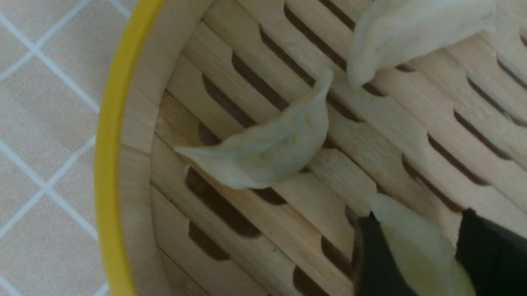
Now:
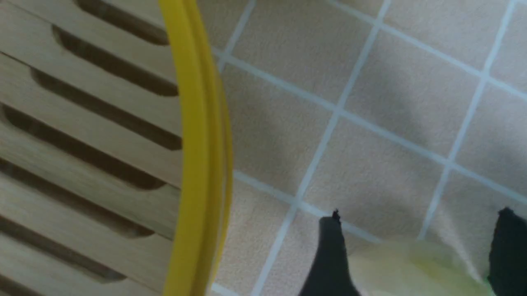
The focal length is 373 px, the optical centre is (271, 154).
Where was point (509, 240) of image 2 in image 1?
on the gripper
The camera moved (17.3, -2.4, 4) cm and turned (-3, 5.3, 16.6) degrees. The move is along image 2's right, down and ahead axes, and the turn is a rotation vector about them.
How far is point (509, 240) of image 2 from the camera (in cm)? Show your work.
Same point in image 1: it moves with the camera, so can't triangulate
Estimated depth ~ 9.8 cm
